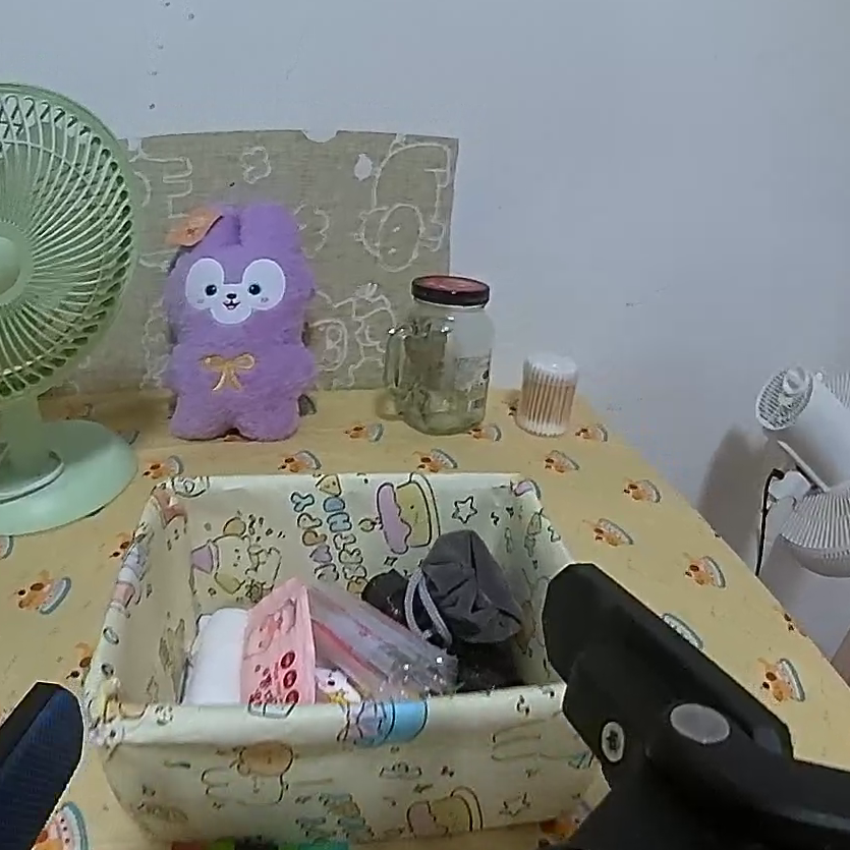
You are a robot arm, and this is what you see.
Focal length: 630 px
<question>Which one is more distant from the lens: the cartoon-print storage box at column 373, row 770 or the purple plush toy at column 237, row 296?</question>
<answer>purple plush toy</answer>
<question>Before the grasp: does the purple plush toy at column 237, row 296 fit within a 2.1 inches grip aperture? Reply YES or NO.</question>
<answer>NO</answer>
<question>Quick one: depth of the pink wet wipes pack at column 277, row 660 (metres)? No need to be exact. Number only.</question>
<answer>0.27</answer>
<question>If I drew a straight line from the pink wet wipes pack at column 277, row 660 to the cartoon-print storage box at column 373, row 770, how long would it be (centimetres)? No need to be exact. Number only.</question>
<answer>8</answer>
